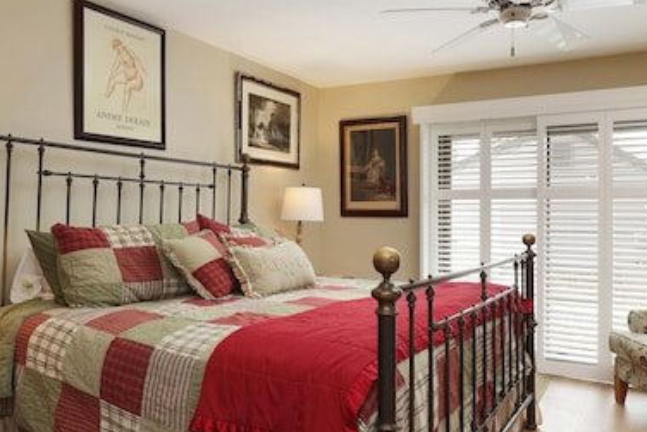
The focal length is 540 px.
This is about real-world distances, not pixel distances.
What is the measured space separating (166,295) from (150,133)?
121 cm

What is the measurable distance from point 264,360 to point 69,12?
2381mm

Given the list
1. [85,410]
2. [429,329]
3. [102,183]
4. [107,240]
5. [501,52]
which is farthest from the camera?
[501,52]

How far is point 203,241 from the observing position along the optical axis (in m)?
2.81

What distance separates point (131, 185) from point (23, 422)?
153cm

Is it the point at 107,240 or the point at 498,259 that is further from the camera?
the point at 498,259

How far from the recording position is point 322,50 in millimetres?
3958

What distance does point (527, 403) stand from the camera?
2808 millimetres

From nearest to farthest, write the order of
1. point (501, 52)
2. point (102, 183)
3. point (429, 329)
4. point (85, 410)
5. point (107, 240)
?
point (429, 329), point (85, 410), point (107, 240), point (102, 183), point (501, 52)

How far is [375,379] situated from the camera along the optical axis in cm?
143

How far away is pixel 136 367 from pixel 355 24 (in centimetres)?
245

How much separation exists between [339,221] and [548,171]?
187cm

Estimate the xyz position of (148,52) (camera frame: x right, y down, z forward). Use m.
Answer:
(-1.06, -1.00, 3.42)

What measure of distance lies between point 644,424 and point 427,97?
2.88 meters

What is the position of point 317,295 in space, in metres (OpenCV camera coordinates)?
(-0.02, 0.40, 2.72)

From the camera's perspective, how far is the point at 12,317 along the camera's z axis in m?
2.35

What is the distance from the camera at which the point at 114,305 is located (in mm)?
2450

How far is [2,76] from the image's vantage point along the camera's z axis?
2744 millimetres

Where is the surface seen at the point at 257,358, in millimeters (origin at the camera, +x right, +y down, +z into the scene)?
(-191, 423, 1607)

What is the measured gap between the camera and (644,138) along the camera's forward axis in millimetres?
3598

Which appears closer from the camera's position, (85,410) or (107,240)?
(85,410)

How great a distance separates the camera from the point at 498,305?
7.88 ft

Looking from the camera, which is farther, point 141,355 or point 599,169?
point 599,169
